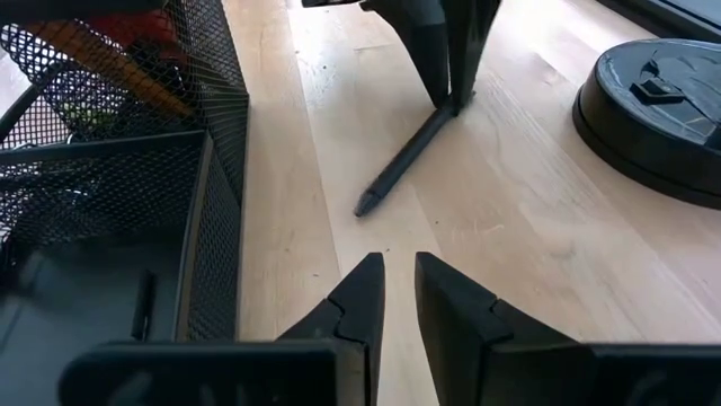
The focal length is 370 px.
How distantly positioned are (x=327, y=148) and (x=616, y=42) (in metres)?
0.268

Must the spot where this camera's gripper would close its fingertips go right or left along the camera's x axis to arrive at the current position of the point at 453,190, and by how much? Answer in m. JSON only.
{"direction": "right", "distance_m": 0.038}

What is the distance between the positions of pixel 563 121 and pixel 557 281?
122 millimetres

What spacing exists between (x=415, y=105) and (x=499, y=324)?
20.2cm

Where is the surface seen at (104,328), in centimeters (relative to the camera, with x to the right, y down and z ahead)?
(-10.3, 4.9, 14.4)

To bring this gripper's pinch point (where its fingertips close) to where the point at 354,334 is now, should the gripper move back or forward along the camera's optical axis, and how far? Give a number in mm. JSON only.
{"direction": "back", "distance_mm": 48}

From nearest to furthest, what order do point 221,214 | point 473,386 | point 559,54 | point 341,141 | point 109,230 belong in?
point 473,386 → point 221,214 → point 109,230 → point 341,141 → point 559,54

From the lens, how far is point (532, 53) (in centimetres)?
29.1

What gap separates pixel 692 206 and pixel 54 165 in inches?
11.45

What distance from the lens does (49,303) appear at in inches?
5.96

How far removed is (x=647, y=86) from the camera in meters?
0.202

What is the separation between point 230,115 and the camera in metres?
0.189

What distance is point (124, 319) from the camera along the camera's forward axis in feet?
0.481

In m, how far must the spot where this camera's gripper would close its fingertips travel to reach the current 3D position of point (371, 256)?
0.012

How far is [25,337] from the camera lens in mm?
142

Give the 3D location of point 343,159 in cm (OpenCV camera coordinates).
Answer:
(-1.1, -2.6, 21.0)

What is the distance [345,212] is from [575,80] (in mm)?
204

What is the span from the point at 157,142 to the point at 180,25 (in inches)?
1.86

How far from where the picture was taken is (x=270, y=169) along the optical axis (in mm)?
206

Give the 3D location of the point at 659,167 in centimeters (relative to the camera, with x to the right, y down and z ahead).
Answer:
(15.2, -1.9, 18.5)

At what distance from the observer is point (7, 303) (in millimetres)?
152

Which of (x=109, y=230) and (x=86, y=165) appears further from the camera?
(x=109, y=230)

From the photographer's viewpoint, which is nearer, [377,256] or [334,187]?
[377,256]

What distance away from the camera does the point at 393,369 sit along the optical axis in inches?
5.25

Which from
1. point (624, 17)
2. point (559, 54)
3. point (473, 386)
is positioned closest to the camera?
point (473, 386)

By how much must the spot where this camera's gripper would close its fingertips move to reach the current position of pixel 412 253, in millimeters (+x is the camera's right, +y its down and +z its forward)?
(13, 4, 58)

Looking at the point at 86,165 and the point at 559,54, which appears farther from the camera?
the point at 559,54
